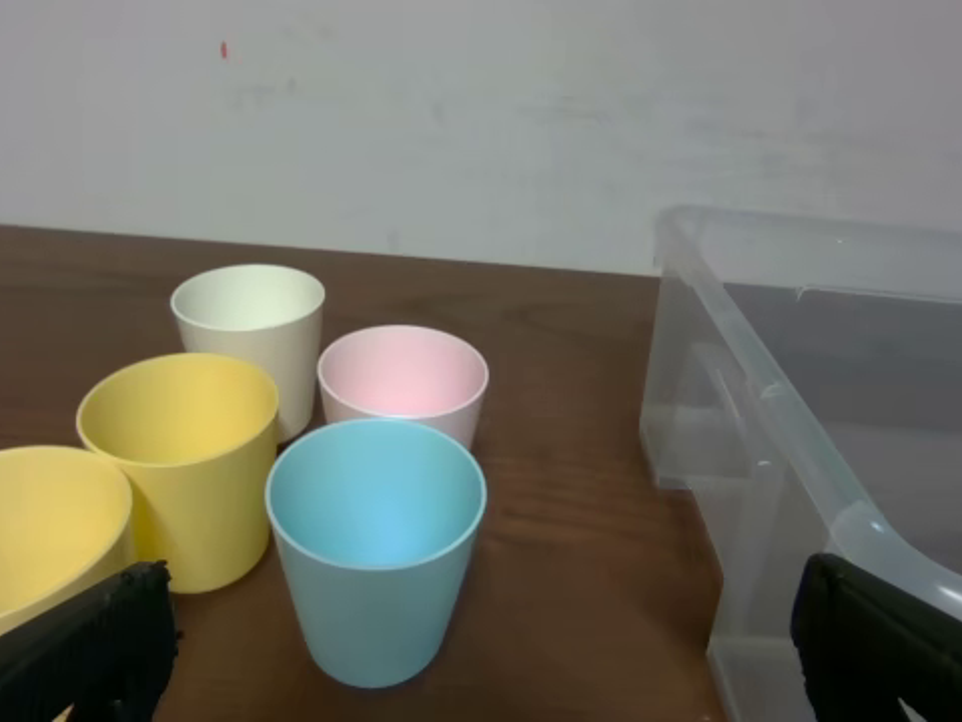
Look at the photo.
Question: To carry the pink cup at (x=401, y=372) over to the yellow cup at (x=175, y=418), should the arm head toward the right side of the frame?
Answer: no

Question: Moving rightward in the image from the yellow cup at (x=175, y=418), is the gripper heading toward or away from the pink cup at (x=401, y=372)?
Answer: toward

